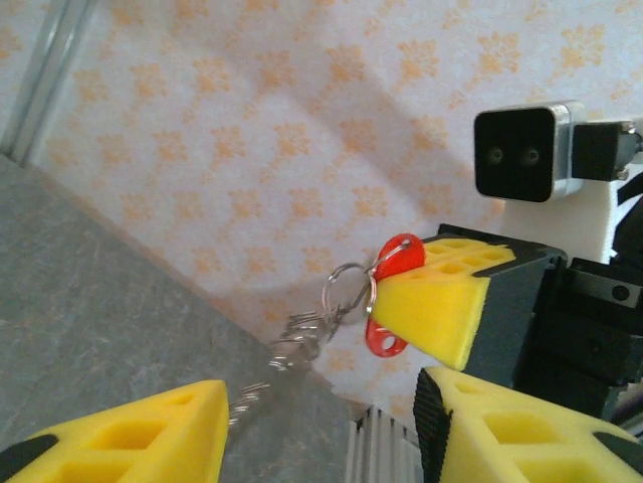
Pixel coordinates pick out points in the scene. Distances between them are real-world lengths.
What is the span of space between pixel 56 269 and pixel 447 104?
1.795 ft

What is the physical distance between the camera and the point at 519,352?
0.163 metres

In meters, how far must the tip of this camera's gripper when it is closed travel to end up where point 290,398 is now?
0.541

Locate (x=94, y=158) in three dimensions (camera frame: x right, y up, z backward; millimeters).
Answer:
(-353, 134, -625)

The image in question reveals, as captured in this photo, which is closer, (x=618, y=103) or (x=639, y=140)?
(x=639, y=140)

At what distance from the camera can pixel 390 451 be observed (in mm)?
643

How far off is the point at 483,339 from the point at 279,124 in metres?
0.477

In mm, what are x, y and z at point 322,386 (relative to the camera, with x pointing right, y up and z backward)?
(9, -241, -659)

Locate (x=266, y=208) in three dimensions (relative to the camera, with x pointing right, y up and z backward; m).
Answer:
(-0.077, 0.052, -0.609)

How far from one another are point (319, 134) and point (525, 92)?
269 millimetres

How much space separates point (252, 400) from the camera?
0.545 meters

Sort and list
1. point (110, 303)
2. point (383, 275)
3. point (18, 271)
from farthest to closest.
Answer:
point (110, 303) → point (18, 271) → point (383, 275)

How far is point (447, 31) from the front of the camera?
483 millimetres

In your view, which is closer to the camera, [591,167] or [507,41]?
[591,167]

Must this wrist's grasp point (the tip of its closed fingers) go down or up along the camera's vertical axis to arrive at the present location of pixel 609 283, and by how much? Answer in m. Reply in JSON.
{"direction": "up", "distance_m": 0.018}

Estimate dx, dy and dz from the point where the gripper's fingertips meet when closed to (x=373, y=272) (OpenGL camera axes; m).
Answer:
(0.020, 0.024, -0.051)

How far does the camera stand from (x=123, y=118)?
0.593m

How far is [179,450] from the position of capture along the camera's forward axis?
6.5 cm

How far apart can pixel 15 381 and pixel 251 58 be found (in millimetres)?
461

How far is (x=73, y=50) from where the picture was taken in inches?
22.03

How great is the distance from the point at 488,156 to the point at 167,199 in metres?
0.546

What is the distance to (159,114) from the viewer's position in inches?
22.91

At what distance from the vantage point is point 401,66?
0.507 meters

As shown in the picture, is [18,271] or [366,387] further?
[366,387]

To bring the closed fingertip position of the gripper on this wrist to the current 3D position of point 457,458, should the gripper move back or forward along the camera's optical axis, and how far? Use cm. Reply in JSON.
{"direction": "back", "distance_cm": 2.5}

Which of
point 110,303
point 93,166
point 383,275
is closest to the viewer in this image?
point 383,275

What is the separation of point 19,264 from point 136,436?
0.516 meters
